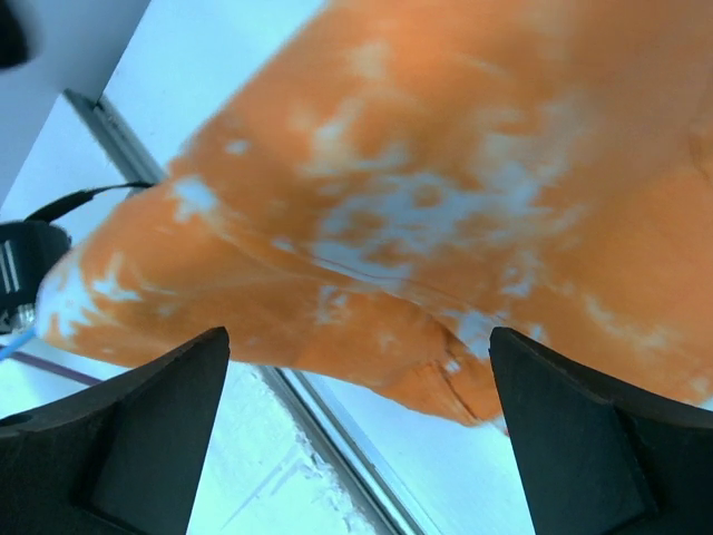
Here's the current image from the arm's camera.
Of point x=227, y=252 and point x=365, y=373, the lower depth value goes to point x=227, y=252.
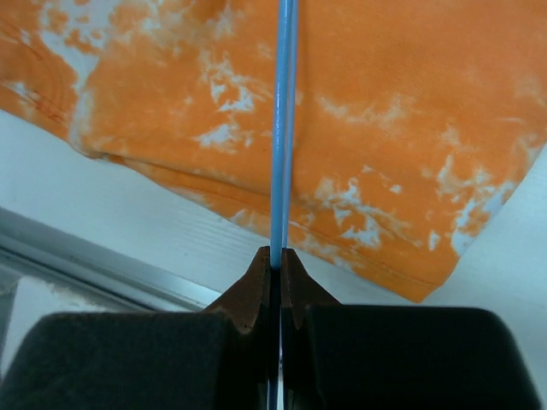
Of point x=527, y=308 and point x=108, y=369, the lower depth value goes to point x=108, y=369.
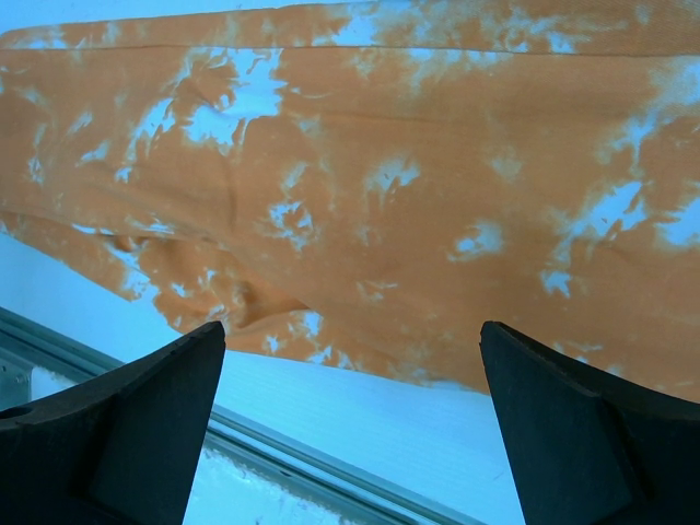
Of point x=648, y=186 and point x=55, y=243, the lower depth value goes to point x=648, y=186.
